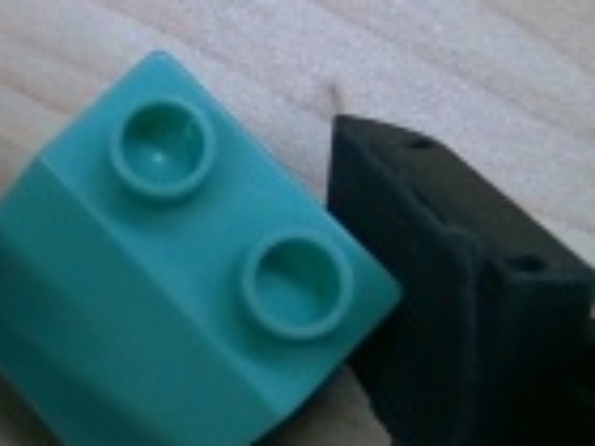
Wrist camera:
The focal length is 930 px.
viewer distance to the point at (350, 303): 78 mm
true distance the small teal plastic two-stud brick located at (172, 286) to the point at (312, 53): 54 mm
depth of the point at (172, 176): 78 mm
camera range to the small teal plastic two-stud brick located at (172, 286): 76 mm
